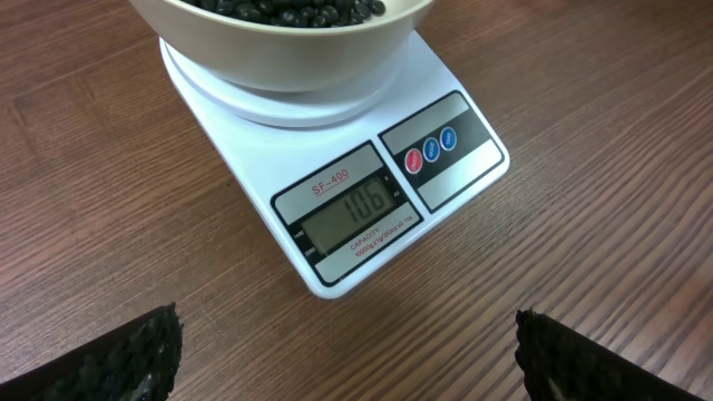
What's the depth to the scale at (368, 177)? No need to be exact.
about 20 cm

What's the depth to the bowl at (279, 50)? No need to be exact.
about 13 cm

Report the horizontal and vertical correction that brings the gripper in line with the bowl at (279, 50). No need to be exact.
left by 3 cm, up by 6 cm

